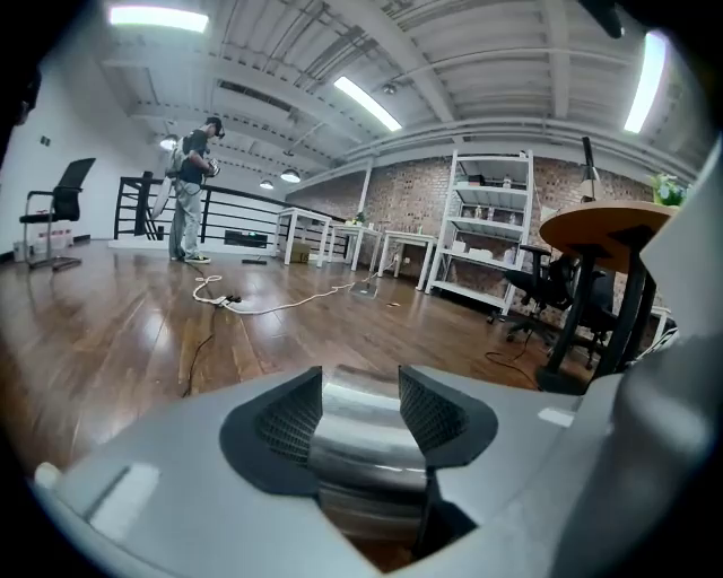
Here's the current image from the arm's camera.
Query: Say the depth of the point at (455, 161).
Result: 177.8 centimeters
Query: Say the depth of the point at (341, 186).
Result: 445.1 centimeters
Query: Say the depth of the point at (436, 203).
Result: 265.9 centimeters
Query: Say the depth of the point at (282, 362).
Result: 48.1 centimeters
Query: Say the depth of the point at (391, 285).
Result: 221.7 centimeters
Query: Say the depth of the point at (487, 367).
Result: 64.3 centimeters
